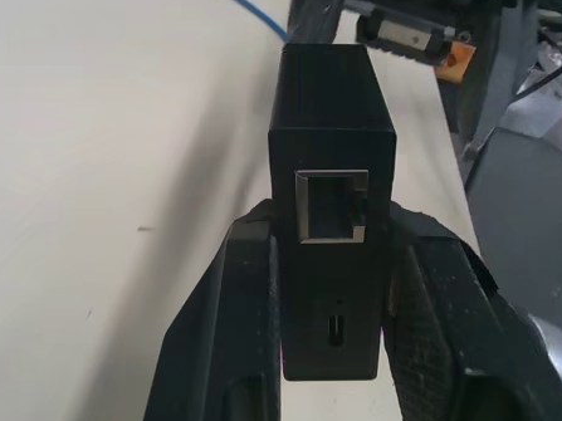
Estimate how far from the lens the spot at pixel x=335, y=116 is. In cm, please.
Answer: 8.1 cm
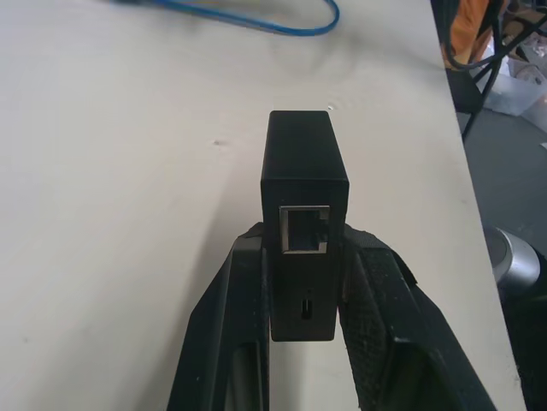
Estimate how far from the lens the spot at pixel x=385, y=303 is. In cm, please.
Answer: 6.3 cm
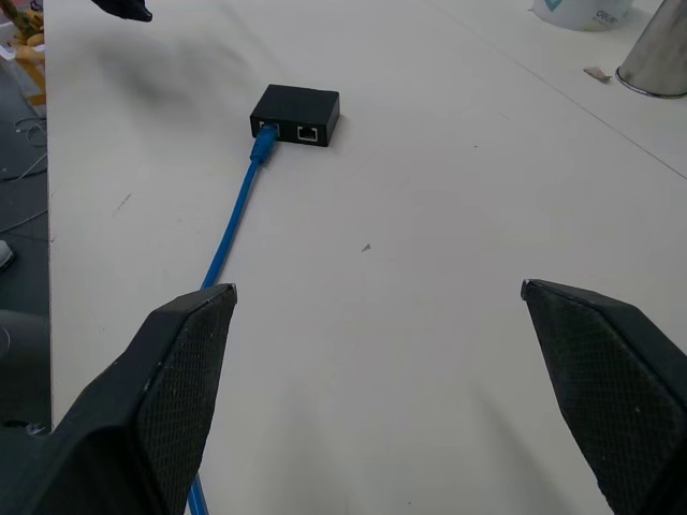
Estimate how far from the lens the spot at pixel x=201, y=313 is. In cm, please.
Answer: 8.0 cm
